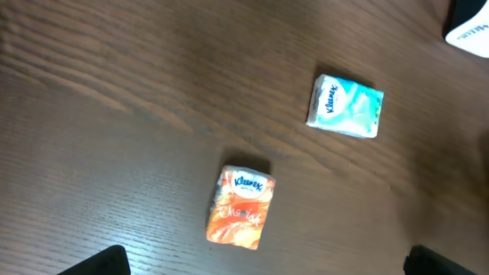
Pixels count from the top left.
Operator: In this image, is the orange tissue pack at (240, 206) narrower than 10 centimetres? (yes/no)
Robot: yes
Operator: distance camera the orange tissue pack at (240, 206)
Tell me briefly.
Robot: The camera is separated from the orange tissue pack at (240, 206) by 11.1 inches.
